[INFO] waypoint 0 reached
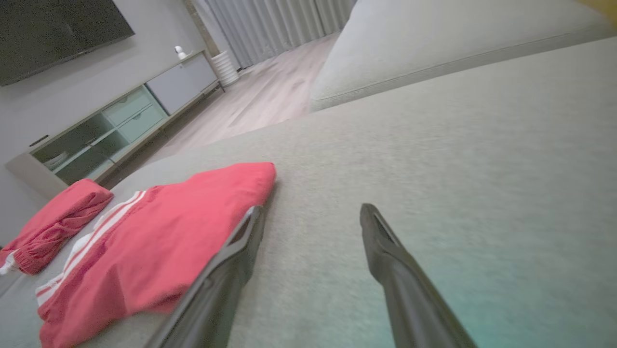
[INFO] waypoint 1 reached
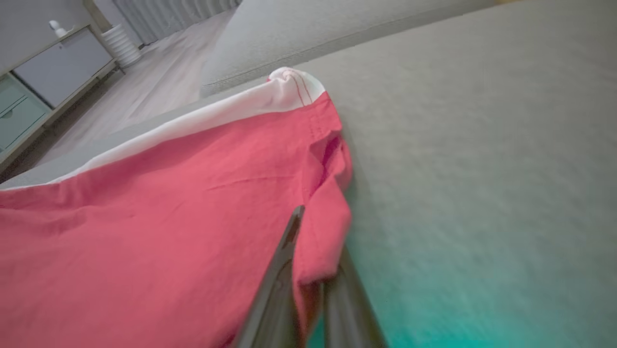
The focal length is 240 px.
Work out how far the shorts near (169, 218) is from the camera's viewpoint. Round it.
14 cm.

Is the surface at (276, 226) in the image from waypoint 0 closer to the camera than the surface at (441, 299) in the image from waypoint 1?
No.

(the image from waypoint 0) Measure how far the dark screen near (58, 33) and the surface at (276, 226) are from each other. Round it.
265 cm.

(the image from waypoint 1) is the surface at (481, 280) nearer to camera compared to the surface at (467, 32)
Yes.

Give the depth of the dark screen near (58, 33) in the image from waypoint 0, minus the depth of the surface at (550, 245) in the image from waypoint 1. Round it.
156 cm.

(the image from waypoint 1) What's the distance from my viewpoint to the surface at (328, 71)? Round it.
20 cm.

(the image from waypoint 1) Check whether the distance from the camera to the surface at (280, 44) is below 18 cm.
No.

